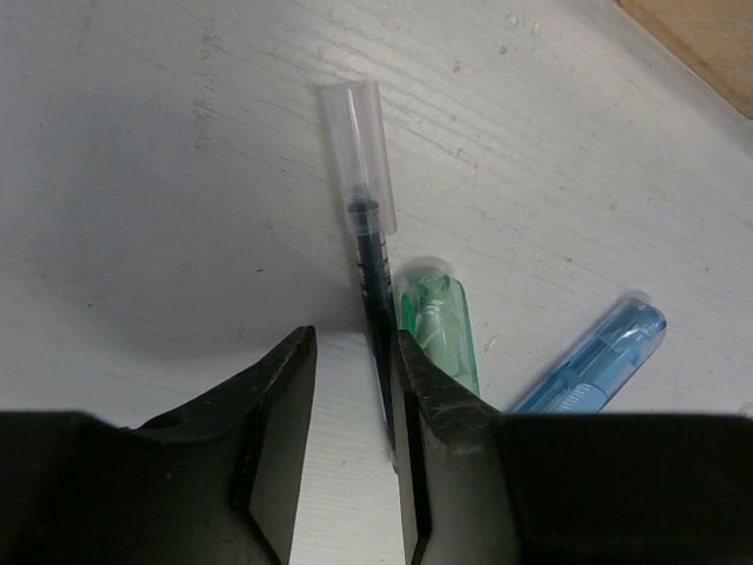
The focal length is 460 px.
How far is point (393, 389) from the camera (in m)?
0.128
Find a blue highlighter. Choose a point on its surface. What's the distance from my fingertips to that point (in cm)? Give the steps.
Where the fingertips would meet: at (351, 339), depth ≈ 14.9 cm
Blue highlighter: at (600, 359), depth ≈ 17.2 cm
Forward = object depth - fingertip depth = 17.2 - 14.9 = 2.3 cm
Right of the fingertips ≈ 9.3 cm
Down from the fingertips ≈ 1.1 cm
Total distance = √(forward² + right² + down²) = √(2.3² + 9.3² + 1.1²) = 9.6 cm
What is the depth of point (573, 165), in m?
0.146
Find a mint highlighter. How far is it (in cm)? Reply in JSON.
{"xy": [438, 324], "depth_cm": 15.3}
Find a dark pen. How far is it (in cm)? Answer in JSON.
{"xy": [367, 230], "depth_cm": 13.6}
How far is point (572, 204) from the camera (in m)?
0.152
